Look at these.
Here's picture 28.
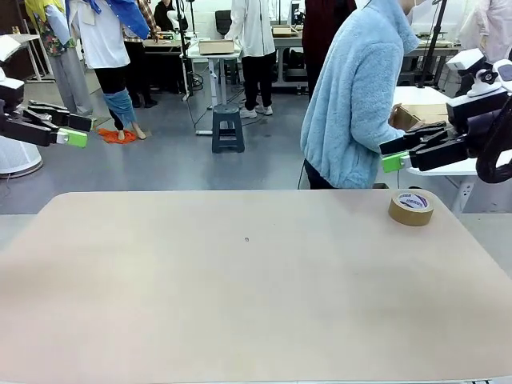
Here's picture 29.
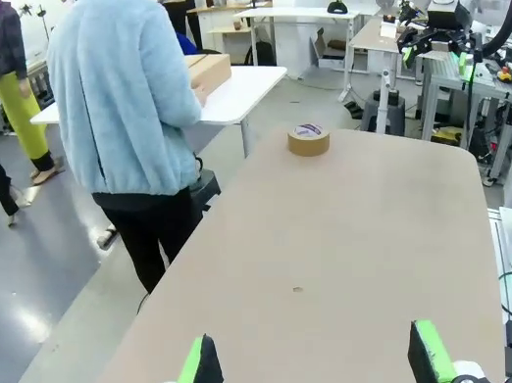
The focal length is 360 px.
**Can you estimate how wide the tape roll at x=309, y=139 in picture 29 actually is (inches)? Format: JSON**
{"result_in": 4.2}

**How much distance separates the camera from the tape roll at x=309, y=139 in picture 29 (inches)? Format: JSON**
{"result_in": 33.8}

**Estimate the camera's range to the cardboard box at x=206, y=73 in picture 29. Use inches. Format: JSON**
{"result_in": 48.9}

